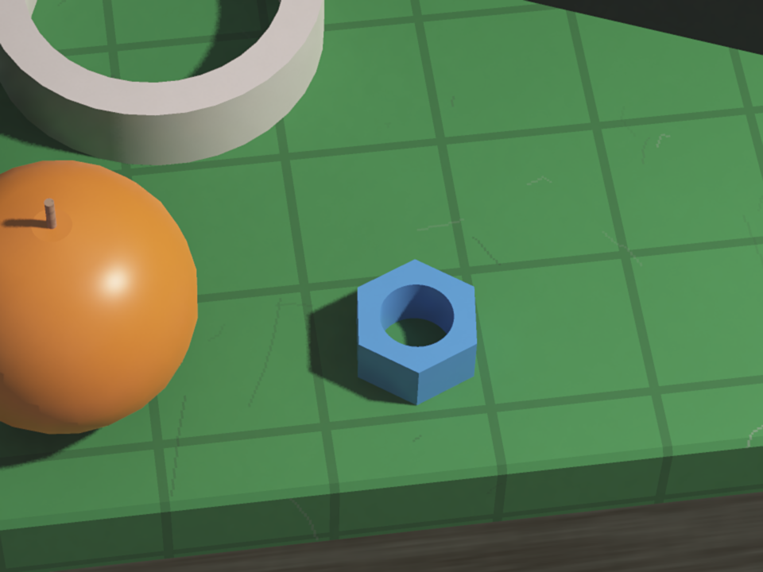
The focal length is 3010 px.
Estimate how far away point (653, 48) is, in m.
0.895
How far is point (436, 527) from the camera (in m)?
0.835
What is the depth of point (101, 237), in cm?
77.3
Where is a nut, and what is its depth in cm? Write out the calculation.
Pixel: (416, 301)
Endpoints: (416, 260), (416, 404)
Span in the image = 404 − 260 = 144 px
Actual span ≈ 4.0 cm
Distance = focal length × actual span / span in the image = 3010 × 4.0 / 144 = 83.6 cm
